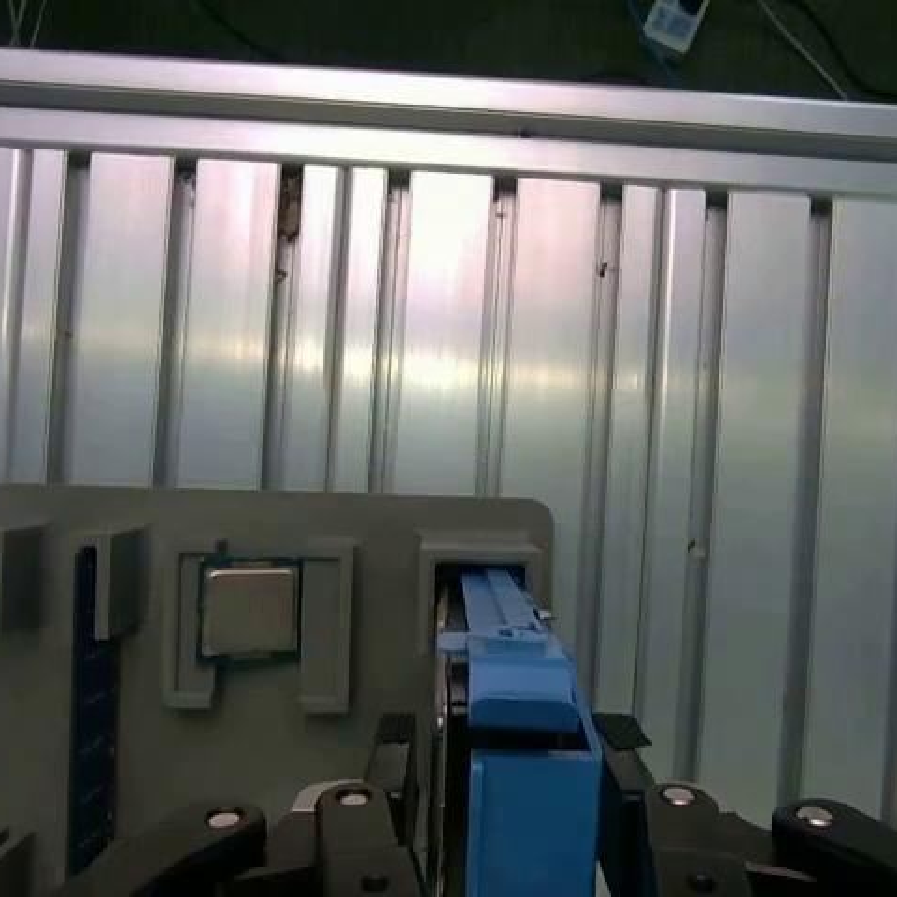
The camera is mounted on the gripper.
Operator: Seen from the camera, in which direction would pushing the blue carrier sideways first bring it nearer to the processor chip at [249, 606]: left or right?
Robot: Left.
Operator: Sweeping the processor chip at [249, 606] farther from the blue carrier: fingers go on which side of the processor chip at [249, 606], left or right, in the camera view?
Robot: Right.
